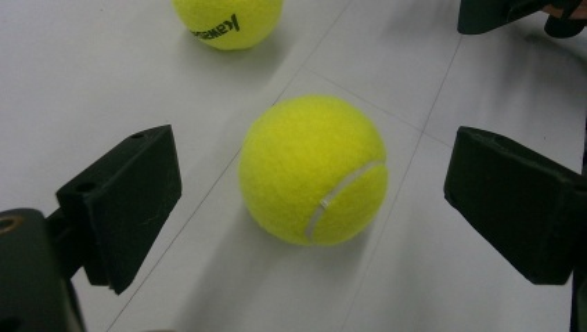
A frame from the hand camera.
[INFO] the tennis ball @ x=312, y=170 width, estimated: 6.0cm
